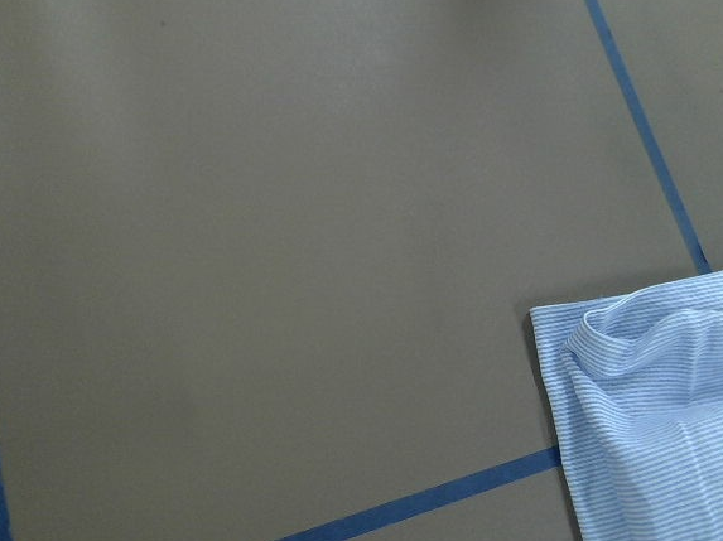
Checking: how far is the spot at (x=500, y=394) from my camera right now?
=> The spot at (x=500, y=394) sits about 31.1 cm away.
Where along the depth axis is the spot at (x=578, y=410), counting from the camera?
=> About 31.2 cm.
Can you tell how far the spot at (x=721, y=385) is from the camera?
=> About 33.3 cm.
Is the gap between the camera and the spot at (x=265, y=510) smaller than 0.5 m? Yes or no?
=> yes
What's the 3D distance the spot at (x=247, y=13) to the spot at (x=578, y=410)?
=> Approximately 28.9 cm.
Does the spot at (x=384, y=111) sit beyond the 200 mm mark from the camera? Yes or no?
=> yes
